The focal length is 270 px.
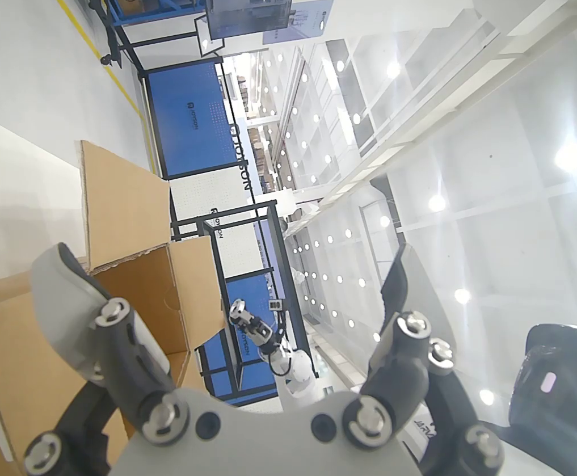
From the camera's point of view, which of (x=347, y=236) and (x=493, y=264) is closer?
(x=493, y=264)

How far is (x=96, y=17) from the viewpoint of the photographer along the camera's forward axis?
7.105ft

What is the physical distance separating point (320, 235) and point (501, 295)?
12.302 feet

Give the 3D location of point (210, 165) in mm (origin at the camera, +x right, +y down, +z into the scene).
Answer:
(-963, -901, 3297)

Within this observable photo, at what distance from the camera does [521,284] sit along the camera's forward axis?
3.902m

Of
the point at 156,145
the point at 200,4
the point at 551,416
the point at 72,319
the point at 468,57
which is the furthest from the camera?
the point at 468,57

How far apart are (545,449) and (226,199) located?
10.534 feet

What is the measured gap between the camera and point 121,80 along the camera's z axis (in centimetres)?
255.5

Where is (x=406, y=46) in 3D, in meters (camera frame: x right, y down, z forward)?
(1.906, -3.083, 4.342)

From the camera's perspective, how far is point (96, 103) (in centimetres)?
192.7

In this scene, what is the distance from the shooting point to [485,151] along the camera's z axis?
416.4cm

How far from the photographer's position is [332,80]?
5.259m

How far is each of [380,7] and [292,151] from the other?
3178 mm

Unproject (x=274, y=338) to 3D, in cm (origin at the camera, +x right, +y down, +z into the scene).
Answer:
(-3.7, 27.0, 73.1)

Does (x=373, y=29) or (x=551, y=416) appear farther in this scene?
(x=373, y=29)

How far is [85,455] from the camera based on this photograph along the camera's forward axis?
0.206 ft

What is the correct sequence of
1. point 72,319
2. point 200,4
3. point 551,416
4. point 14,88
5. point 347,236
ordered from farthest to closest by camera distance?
point 347,236 → point 200,4 → point 14,88 → point 551,416 → point 72,319

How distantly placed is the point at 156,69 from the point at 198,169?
1.464 metres

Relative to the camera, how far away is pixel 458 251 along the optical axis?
4.522 meters

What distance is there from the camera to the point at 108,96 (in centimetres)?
216.4

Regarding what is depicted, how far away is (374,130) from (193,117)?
11.256ft

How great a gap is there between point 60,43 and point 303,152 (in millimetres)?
5079

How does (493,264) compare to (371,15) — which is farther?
(493,264)
